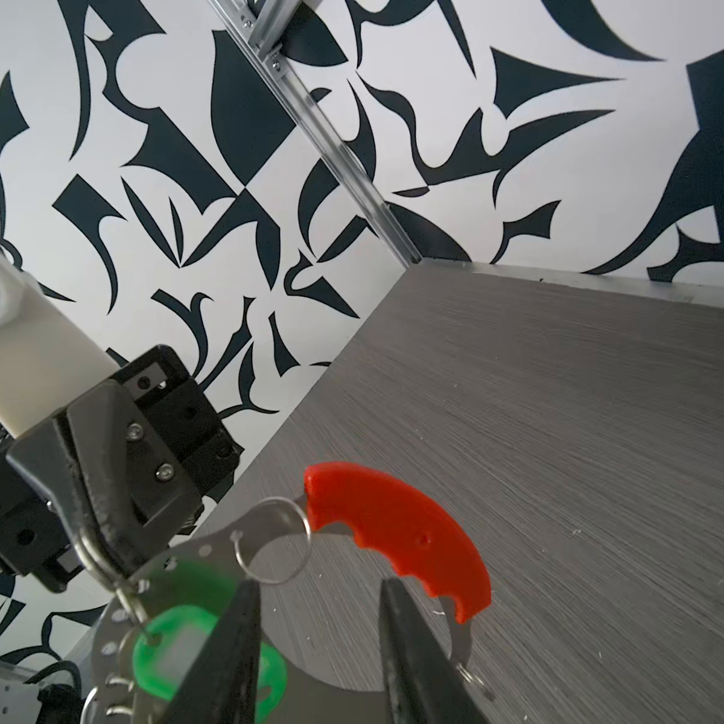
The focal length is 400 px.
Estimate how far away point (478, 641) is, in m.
0.31
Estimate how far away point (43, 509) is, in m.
0.17
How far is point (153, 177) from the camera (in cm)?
59.9
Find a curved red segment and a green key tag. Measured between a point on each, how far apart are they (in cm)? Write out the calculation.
Curved red segment: pixel (394, 532), depth ≈ 11.8 cm
Green key tag: pixel (168, 665), depth ≈ 10.2 cm
Gap across the image ≈ 6.5 cm
Depth gap = 11.8 − 10.2 = 1.6 cm
Straight-line distance = √(gap across the image² + depth gap²) = √(6.5² + 1.6²) = 6.7 cm
